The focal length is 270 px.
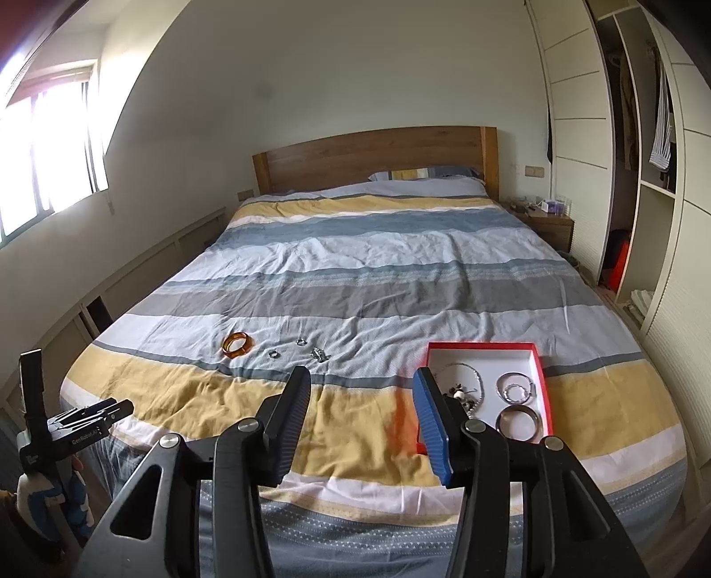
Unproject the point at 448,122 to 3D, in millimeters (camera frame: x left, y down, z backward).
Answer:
(-606, -1267, -1559)

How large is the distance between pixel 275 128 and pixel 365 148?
0.76 m

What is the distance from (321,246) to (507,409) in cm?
89.5

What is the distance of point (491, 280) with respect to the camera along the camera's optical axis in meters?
0.69

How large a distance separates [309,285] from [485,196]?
4.108 feet

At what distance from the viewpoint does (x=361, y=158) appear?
1.77 meters

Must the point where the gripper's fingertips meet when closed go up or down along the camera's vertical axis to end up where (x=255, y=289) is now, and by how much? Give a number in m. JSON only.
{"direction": "up", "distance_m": 0.080}

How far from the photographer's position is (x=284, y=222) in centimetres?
149.5

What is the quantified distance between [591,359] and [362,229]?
102.2cm

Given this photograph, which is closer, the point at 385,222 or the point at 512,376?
the point at 512,376

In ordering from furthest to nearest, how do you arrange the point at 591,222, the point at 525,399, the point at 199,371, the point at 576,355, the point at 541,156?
1. the point at 541,156
2. the point at 591,222
3. the point at 199,371
4. the point at 576,355
5. the point at 525,399

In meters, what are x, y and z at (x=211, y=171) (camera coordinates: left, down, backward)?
(1.300, -1.136, -1.909)

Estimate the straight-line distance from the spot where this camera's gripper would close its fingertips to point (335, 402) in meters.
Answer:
0.35

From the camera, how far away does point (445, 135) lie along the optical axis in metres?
1.58

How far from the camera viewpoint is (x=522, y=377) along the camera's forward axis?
414mm

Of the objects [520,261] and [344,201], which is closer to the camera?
[520,261]

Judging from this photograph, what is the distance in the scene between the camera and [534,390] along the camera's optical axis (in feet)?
1.26

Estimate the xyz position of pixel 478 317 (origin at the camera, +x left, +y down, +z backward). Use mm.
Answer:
(-256, 32, -562)

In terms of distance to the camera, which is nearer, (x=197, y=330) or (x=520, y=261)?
(x=197, y=330)

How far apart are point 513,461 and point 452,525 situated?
0.981ft

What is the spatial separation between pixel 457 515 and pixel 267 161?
7.615 feet

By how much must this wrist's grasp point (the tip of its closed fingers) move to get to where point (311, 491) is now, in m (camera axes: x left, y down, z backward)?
(0.070, 0.220, -0.176)

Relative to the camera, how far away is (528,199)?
5.708ft

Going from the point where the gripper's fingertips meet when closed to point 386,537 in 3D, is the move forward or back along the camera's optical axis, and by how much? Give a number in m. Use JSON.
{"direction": "forward", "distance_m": 0.113}

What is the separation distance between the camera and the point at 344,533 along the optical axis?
249mm

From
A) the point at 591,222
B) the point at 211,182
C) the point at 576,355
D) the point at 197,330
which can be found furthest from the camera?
the point at 211,182

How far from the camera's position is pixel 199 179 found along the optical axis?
1.80 m
